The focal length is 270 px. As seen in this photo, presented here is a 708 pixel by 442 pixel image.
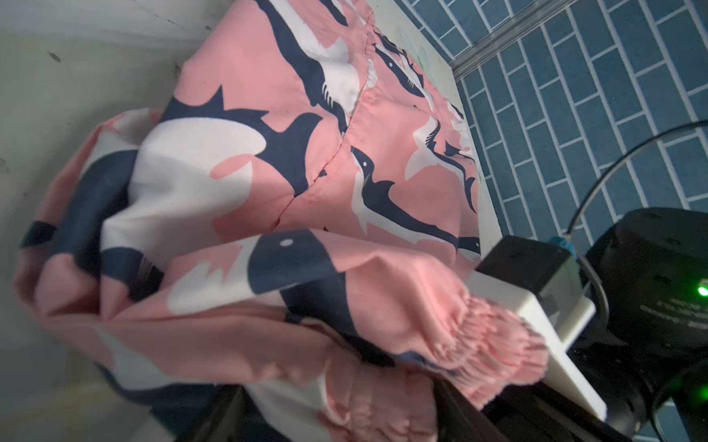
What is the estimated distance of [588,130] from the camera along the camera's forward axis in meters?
0.544

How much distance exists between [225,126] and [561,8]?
73.4 centimetres

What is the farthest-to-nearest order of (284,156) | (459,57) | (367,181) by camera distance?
(459,57) > (367,181) > (284,156)

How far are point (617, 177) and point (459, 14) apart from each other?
1.377 ft

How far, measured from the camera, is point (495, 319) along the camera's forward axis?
0.081m

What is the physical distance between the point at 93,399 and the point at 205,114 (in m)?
0.096

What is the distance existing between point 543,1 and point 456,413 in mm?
763

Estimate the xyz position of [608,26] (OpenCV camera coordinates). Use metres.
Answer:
(0.462, -0.333, 0.518)

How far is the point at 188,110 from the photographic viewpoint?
0.284 feet

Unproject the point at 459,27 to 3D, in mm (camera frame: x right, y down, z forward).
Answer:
(220, -383, 582)

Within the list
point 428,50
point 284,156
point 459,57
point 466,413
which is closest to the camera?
point 466,413

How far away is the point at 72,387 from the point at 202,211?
6.6cm

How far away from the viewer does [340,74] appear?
16.2 centimetres

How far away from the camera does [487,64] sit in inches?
24.99

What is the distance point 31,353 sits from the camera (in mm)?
75

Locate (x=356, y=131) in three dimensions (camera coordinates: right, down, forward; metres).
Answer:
(0.001, -0.054, 0.173)

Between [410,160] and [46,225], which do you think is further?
[410,160]

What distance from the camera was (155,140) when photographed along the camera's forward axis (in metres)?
0.081

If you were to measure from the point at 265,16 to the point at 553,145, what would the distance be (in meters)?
0.645

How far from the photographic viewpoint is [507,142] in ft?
2.053

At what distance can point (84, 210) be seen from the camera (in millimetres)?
73

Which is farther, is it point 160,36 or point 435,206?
point 435,206

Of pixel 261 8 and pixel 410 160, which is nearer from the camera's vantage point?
pixel 261 8
